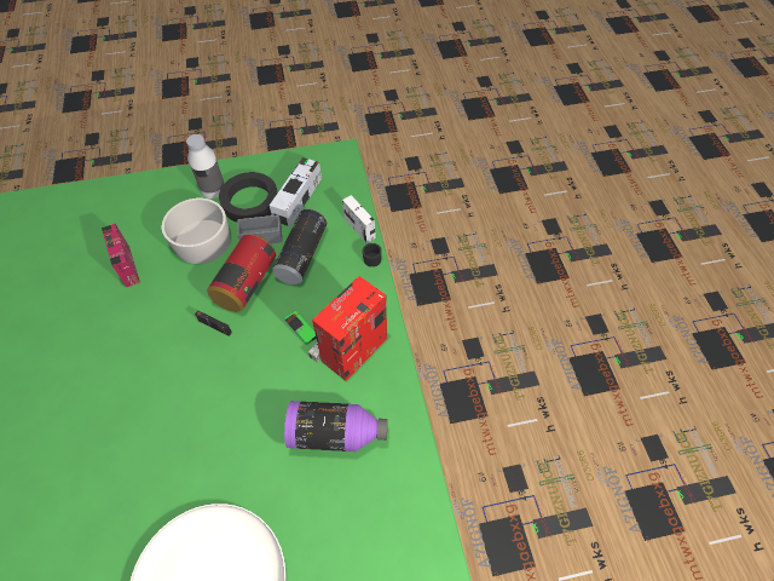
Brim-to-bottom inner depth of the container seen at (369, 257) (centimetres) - 2 centimeters
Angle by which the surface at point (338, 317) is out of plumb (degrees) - 90°
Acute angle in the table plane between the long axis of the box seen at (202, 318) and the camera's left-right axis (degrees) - 28°
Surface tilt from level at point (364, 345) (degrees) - 90°
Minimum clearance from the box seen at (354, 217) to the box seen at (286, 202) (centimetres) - 8 centimeters
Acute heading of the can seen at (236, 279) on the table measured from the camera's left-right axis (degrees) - 68°
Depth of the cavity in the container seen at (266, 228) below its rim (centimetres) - 3 centimeters
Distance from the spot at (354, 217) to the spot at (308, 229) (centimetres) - 9 centimeters
